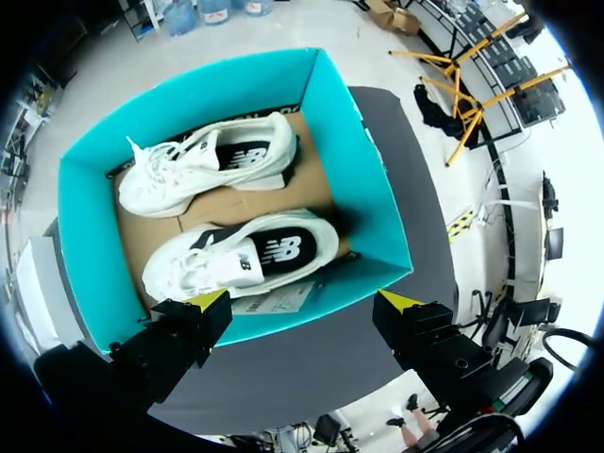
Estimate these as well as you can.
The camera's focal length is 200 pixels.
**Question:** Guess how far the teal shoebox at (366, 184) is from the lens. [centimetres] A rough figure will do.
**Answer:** 22

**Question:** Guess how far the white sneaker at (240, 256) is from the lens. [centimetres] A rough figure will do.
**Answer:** 22

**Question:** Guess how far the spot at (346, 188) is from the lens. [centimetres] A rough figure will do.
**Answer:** 27

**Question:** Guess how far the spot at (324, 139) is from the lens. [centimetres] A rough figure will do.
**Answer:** 28

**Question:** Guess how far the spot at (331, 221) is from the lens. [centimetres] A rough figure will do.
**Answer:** 32

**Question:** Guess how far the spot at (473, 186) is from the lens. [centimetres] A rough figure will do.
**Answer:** 143

